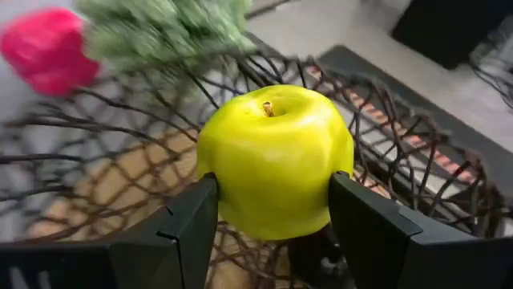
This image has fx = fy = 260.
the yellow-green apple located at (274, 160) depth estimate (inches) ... 3.5
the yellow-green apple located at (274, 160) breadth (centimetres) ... 6.5
